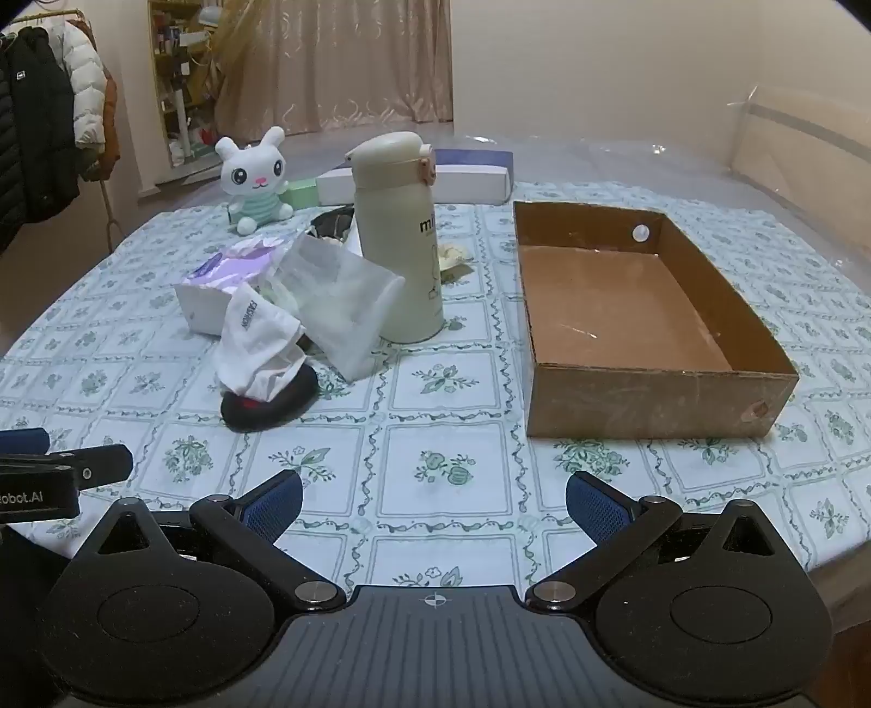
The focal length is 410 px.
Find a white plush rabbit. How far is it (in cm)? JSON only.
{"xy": [252, 173], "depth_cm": 58.6}
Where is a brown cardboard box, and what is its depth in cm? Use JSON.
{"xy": [645, 345], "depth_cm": 34.9}
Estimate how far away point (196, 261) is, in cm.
57.3
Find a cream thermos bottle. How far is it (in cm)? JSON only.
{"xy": [391, 168], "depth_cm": 28.1}
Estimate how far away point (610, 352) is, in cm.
34.4
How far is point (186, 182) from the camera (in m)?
1.398
